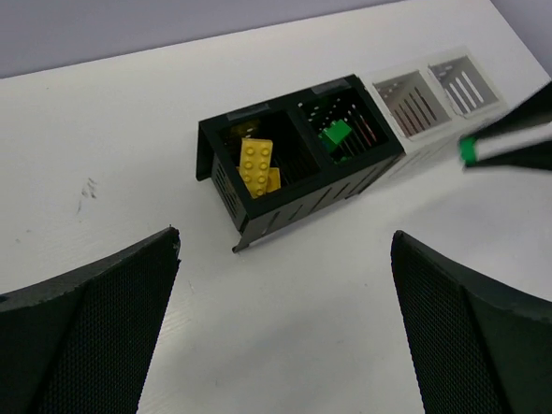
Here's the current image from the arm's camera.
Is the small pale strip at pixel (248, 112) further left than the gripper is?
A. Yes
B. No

A. Yes

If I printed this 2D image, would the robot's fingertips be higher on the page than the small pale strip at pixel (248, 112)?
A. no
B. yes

A. no

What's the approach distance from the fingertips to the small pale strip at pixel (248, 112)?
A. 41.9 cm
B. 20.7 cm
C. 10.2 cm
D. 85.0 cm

B. 20.7 cm

